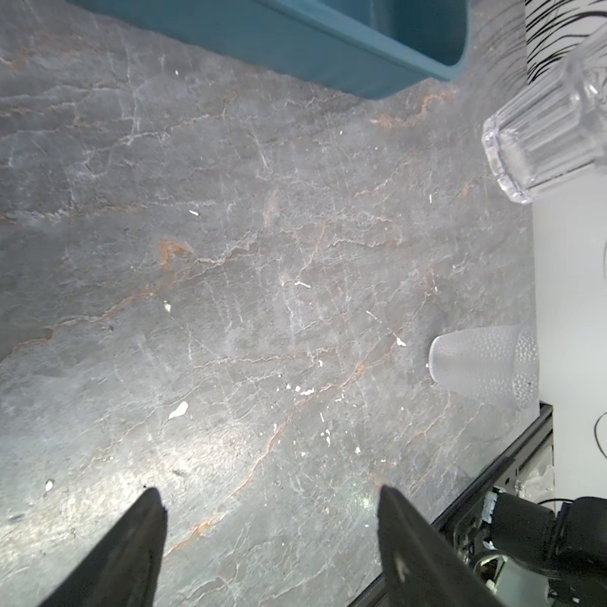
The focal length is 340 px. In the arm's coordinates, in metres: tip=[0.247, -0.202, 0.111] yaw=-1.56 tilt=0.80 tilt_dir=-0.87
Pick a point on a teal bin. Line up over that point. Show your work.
Teal bin: pixel (365, 47)
Going straight down, the gripper lands at: (142, 415)
Gap right in the image ~ 0.094 m
Gap up in the image ~ 0.182 m
Image right, in the arm's axes = (cos(yaw), sin(yaw)) = (cos(-1.56), sin(-1.56)) = (0.011, -1.000)
Image up, in the arm's axes = (-sin(yaw), cos(yaw)) = (1.000, 0.011)
Move = gap right * image right + gap up * image up = 0.094 * (0.011, -1.000) + 0.182 * (1.000, 0.011) = (0.183, -0.092) m
New position = tip + move = (0.247, -0.202) + (0.183, -0.092) = (0.430, -0.294) m
Distance to move = sqrt(0.183**2 + (-0.092)**2) = 0.205 m
Lined up to begin with (within 0.02 m)? 0.205 >= 0.02, so no
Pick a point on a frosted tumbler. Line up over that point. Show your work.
Frosted tumbler: pixel (483, 363)
Going straight down, the gripper lands at: (142, 415)
Gap right in the image ~ 0.283 m
Gap up in the image ~ 0.006 m
Image right, in the arm's axes = (cos(yaw), sin(yaw)) = (cos(-1.56), sin(-1.56)) = (0.011, -1.000)
Image up, in the arm's axes = (-sin(yaw), cos(yaw)) = (1.000, 0.011)
Move = gap right * image right + gap up * image up = 0.283 * (0.011, -1.000) + 0.006 * (1.000, 0.011) = (0.009, -0.283) m
New position = tip + move = (0.247, -0.202) + (0.009, -0.283) = (0.256, -0.485) m
Distance to move = sqrt(0.009**2 + (-0.283)**2) = 0.283 m
Lined up to begin with (within 0.02 m)? 0.283 >= 0.02, so no
